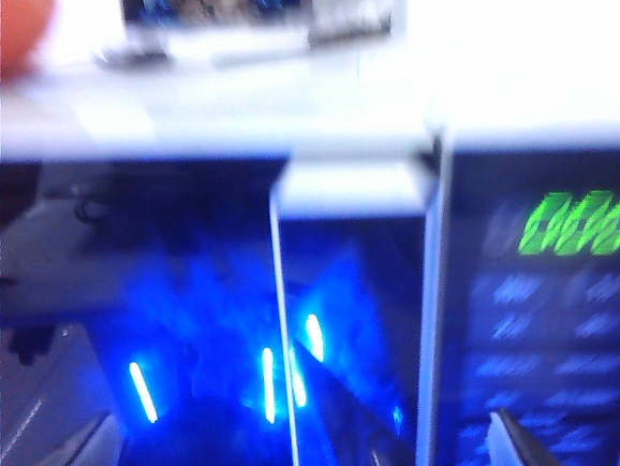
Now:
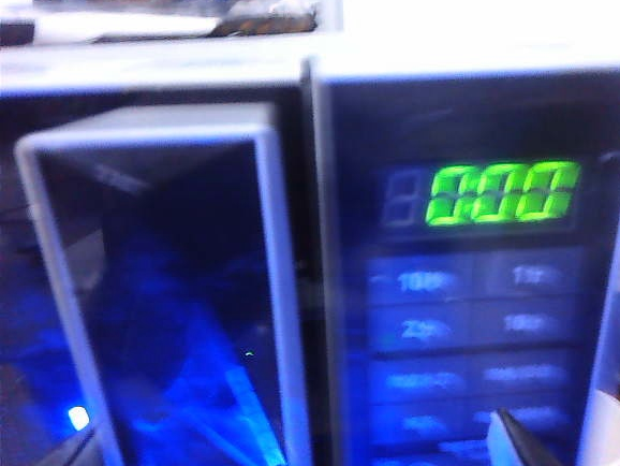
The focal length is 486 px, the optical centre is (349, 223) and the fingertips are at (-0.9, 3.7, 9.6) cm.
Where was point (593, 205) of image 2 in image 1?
out of view
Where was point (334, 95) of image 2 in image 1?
[458, 162]
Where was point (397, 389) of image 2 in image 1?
[485, 374]
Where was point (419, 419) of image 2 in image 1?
[502, 396]
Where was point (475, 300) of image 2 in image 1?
[554, 309]
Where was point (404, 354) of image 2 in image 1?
[493, 349]
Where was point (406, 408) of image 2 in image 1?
[491, 388]
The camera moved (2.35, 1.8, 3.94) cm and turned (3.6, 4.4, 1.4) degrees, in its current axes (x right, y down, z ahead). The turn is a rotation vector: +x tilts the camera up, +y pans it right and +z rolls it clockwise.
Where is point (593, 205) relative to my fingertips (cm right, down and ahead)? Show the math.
Same point in image 1: out of view, so can't triangulate
Depth ≈ 12.0 cm
Right of the camera = (x − centre x) × depth / focal length = (593 − 349) × 12.0 / 486 = 6.0 cm
Down from the camera = (y − centre y) × depth / focal length = (205 − 223) × 12.0 / 486 = -0.4 cm
Offset = (right, down, depth) − fingertips = (6.0, -0.4, 12.0) − (-0.9, 3.7, 9.6) = (6.9, -4.1, 2.4) cm
Between the fingers? no
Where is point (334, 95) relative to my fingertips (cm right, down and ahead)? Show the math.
Same point in image 1: (458, 162)
Lens distortion: small
Without the rotation = (458, 162) rotated by (-3.6, -4.4, -1.4) degrees = (418, 191)
Parallax in y = 191 − 95 = 96 px
Pixels from centre = 191 − 223 = -32 px
Depth = (focal length × move down − pixels from centre × move ahead) / parallax = (486 × 1.8 − (-32) × 3.94) / 96 = (874.8 − (-126.08)) / 96 = 1000.88 / 96 = 10.4 cm
Right of the camera = (x − centre x) × depth / focal length = (334 − 349) × 10.4 / 486 = -0.3 cm
Down from the camera = (y − centre y) × depth / focal length = (95 − 223) × 10.4 / 486 = -2.7 cm
Offset = (right, down, depth) − fingertips = (-0.3, -2.7, 10.4) − (-0.9, 3.7, 9.6) = (0.6, -6.4, 0.8) cm
Between the fingers? no
